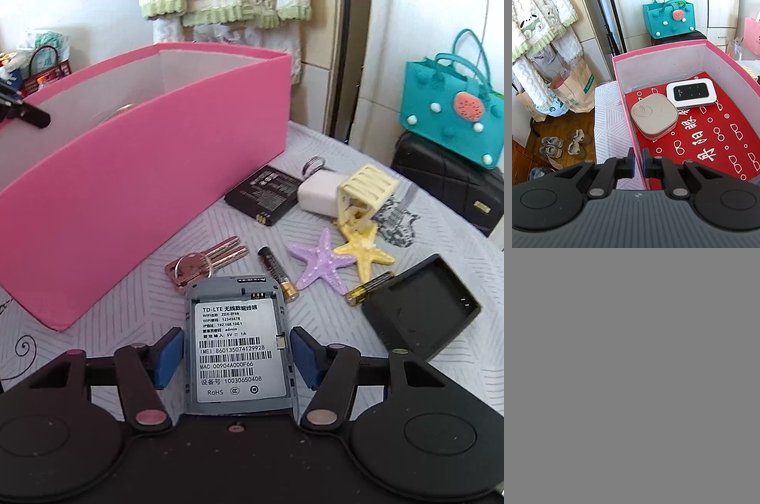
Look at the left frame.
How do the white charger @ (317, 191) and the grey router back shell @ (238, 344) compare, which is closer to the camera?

The grey router back shell

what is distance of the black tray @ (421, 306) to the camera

About 17.6 cm

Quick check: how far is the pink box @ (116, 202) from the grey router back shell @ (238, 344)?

About 11.6 cm

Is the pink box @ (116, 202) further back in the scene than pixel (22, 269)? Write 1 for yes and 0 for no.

1

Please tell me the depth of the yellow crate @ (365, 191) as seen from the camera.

About 19.5 cm

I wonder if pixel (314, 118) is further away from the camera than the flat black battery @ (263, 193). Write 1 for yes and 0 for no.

1

